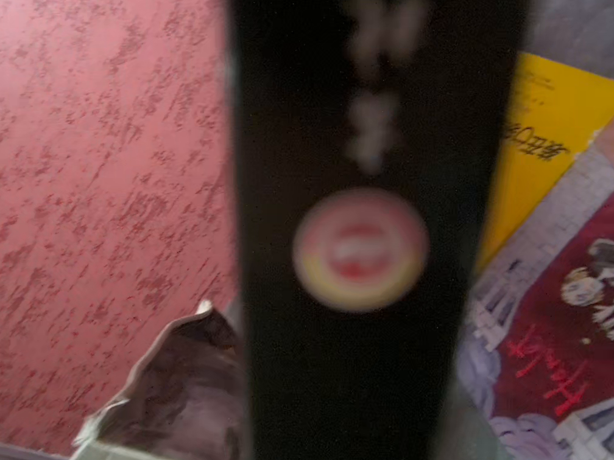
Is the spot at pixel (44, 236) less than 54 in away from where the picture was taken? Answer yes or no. Yes
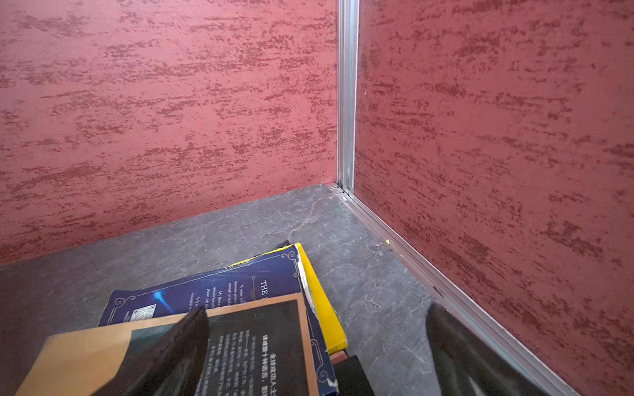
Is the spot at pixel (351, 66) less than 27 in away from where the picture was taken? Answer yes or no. Yes
